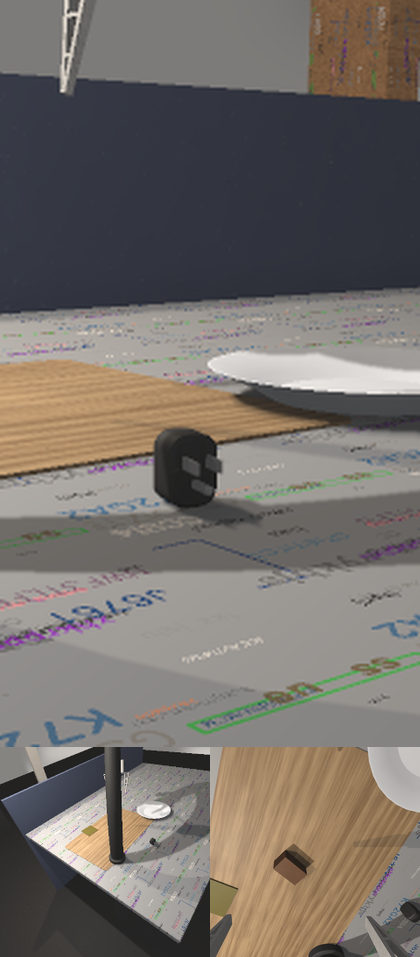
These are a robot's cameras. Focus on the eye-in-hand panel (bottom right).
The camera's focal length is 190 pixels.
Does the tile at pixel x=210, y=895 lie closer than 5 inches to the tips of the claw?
Nope
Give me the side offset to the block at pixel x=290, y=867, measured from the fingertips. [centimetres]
1.4 to the left
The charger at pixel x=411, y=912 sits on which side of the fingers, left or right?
right
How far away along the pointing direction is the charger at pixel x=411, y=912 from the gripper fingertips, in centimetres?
22.6
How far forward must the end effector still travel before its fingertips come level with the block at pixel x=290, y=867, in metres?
0.186
